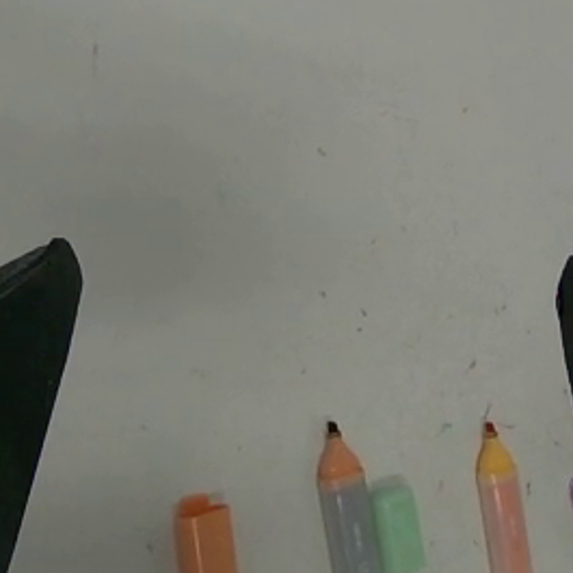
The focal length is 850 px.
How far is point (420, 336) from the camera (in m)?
0.46
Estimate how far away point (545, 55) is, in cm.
56.3
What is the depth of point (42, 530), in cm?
34.5
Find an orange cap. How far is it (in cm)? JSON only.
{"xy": [208, 565], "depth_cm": 36.2}
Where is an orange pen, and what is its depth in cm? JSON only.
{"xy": [496, 472], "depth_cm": 46.1}
